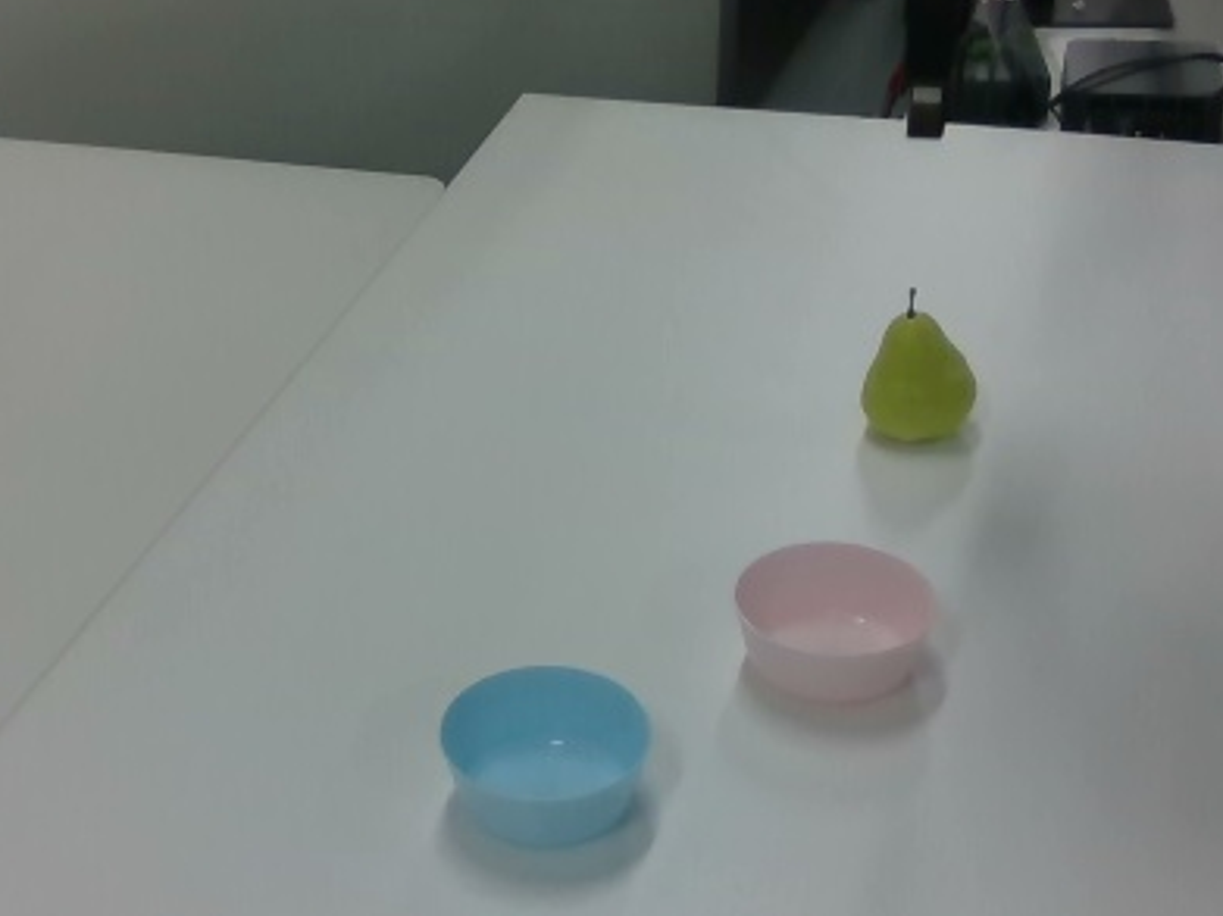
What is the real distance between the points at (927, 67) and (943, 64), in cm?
1.0
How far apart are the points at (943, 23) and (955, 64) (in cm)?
13.4
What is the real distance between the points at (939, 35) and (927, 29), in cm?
0.8
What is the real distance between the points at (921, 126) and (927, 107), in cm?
1.2
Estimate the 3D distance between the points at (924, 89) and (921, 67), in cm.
2.4
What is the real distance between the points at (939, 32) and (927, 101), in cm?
5.0
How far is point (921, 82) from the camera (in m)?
1.123
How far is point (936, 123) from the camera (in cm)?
114.4
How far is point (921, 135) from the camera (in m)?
1.152
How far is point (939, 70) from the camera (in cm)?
109.9
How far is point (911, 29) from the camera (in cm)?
109.3
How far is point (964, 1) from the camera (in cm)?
111.4
